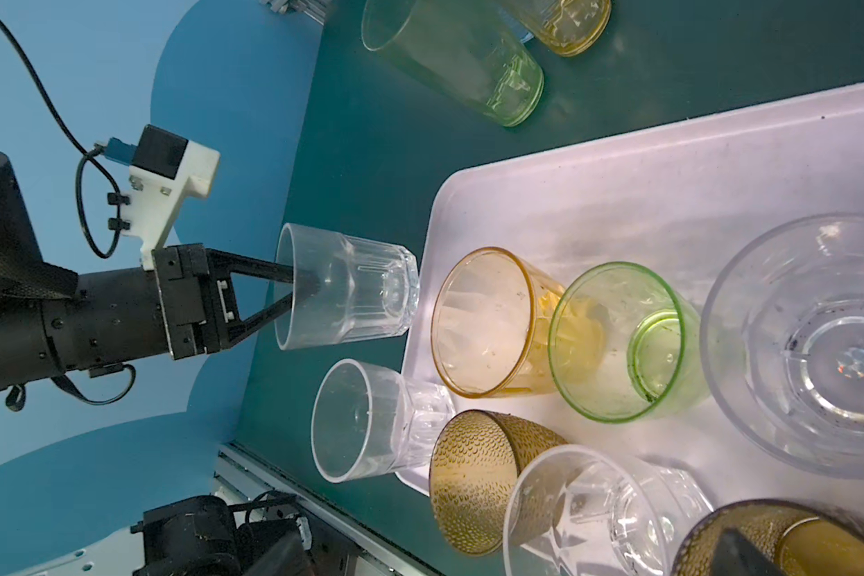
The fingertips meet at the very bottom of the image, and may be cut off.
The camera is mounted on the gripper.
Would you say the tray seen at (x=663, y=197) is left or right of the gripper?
right
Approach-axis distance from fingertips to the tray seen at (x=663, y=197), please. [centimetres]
24.0
